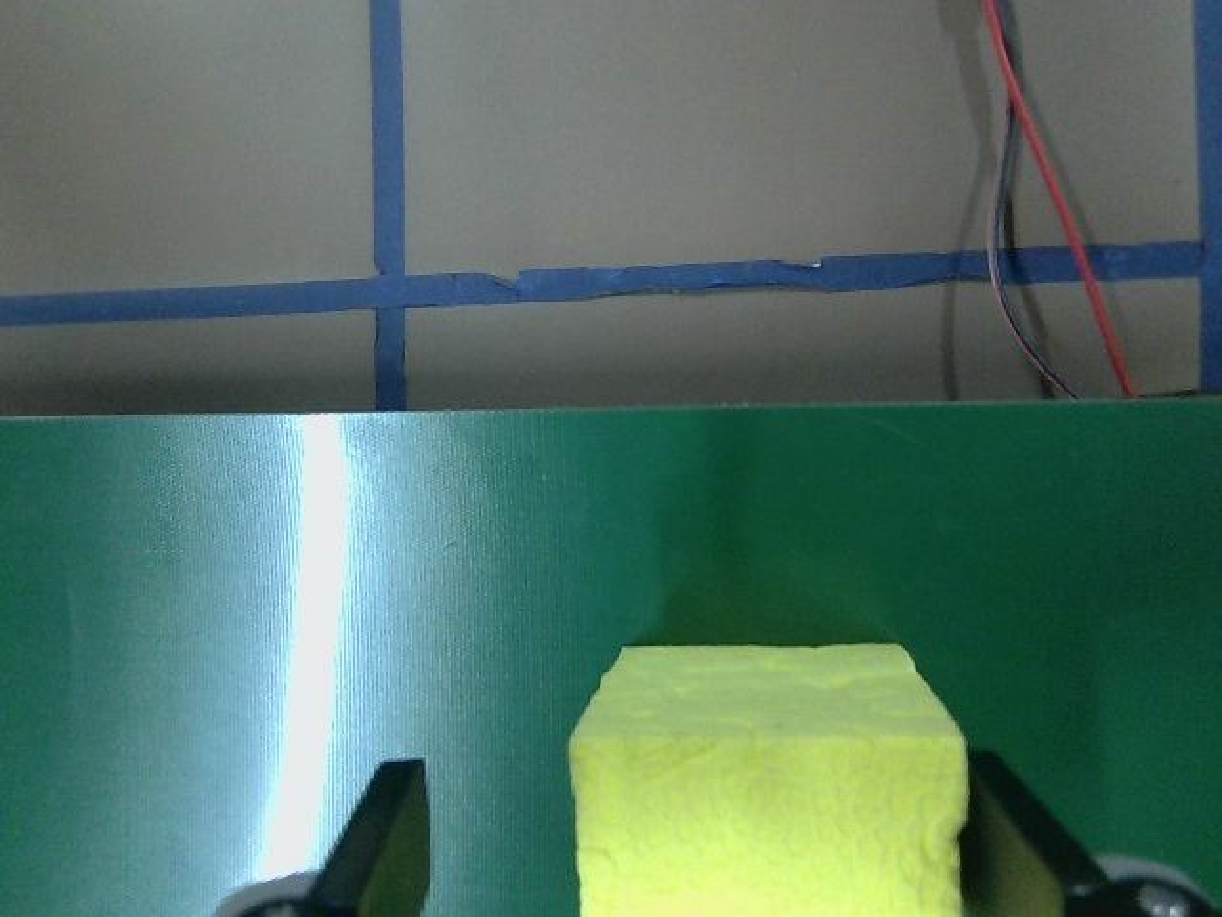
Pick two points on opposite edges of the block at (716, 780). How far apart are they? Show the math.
Actual size: about 6.2 cm
Endpoints: (571, 780), (970, 780)
Apparent size = 970 - 571 = 399 px
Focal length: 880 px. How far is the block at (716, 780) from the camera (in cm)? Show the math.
Distance from the camera = focal length * actual size / apparent size = 880 * 6.2 / 399 = 13.7 cm
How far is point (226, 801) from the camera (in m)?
0.211
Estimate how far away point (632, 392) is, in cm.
26.5
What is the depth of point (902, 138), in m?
0.251
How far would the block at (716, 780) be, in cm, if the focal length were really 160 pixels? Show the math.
Distance from the camera = focal length * actual size / apparent size = 160 * 6.2 / 399 = 2.5 cm
